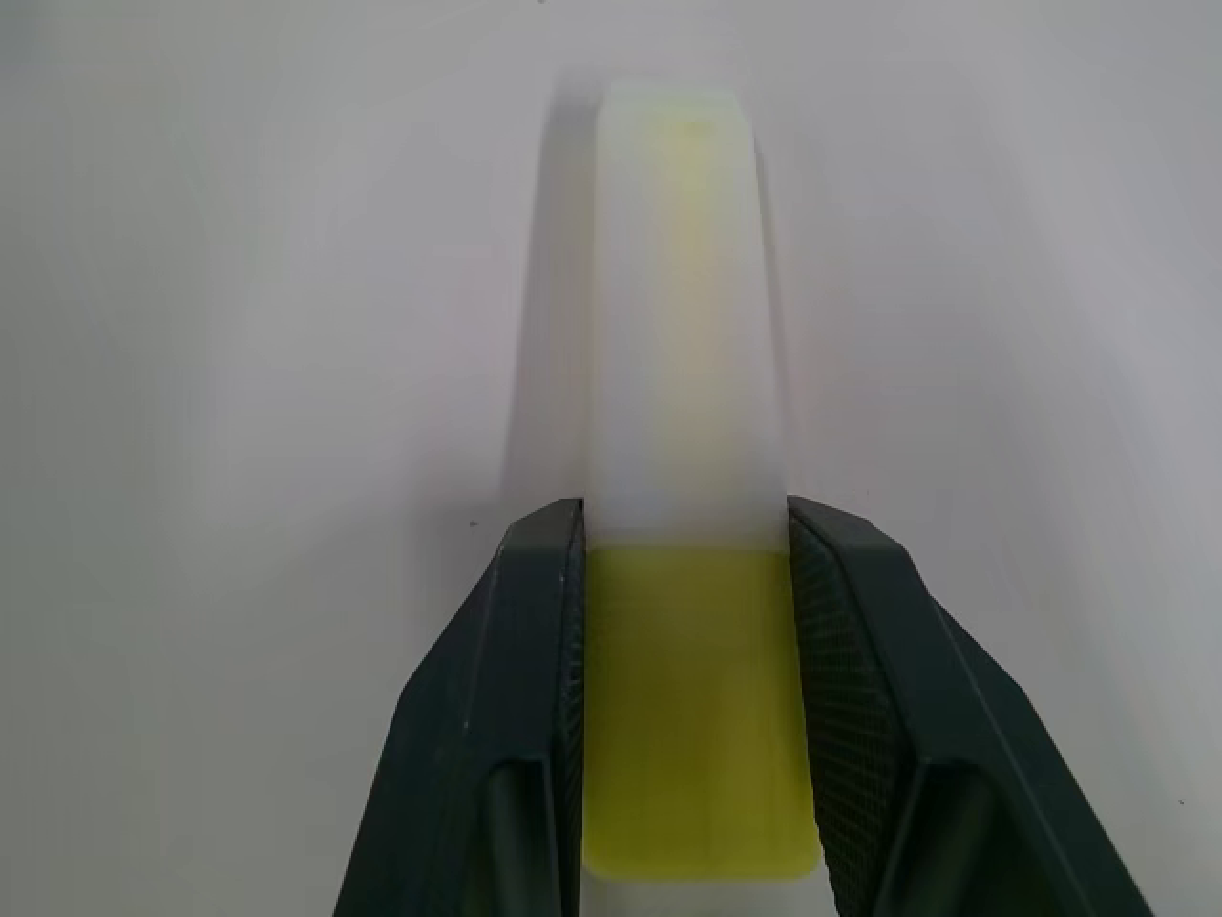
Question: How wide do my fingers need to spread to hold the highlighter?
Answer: around 24 millimetres

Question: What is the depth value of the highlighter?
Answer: around 97 millimetres

